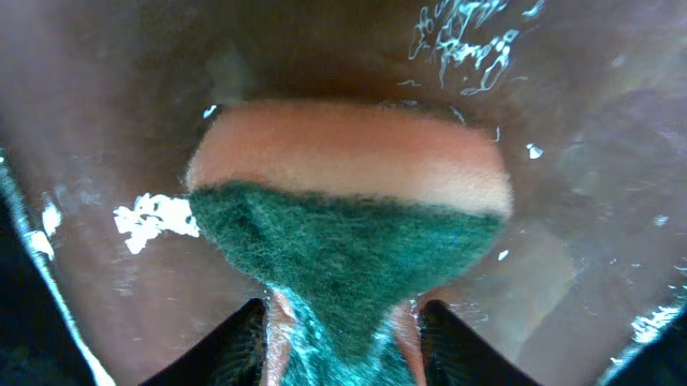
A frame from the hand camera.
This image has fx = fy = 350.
Q: What distance is the sponge located at (349, 183) from the camera at in inches? Just the number.
A: 2.5
Q: The spot at (101, 296) — depth in inches? Just the number.
A: 4.3
Q: What's the depth to the spot at (525, 305) in inches? Just the number.
A: 3.9
Q: Less than 7 in between the lens and the spot at (45, 250)? (Y/N)
A: Y.
Q: Figure out the depth difference between the spot at (254, 293) and the closer spot at (377, 32)
[inches] Just the number.
A: 1.6
Q: Along the viewing direction, how far away is the spot at (383, 366) in inches? Just the number.
A: 3.5
Q: Depth of the spot at (551, 152) from the viewer in inches? Just the number.
A: 2.9
